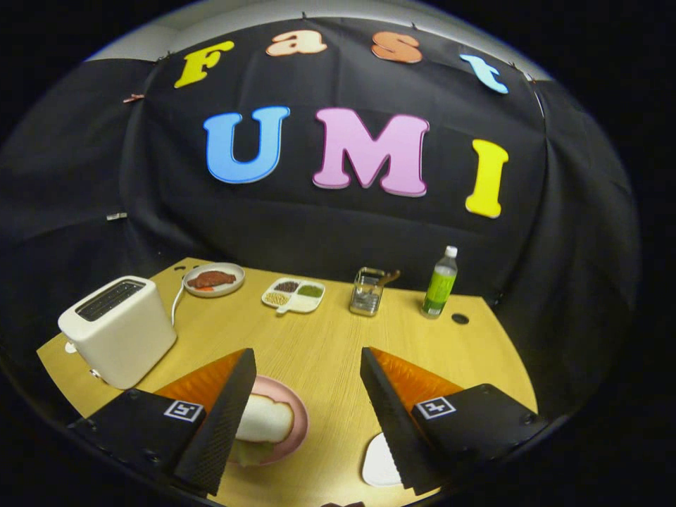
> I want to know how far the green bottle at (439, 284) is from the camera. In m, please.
0.521
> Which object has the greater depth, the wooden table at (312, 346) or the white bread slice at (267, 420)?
wooden table
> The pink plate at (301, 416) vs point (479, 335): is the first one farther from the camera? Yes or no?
No
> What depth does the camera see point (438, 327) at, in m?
0.519
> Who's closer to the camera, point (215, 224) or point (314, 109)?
point (314, 109)
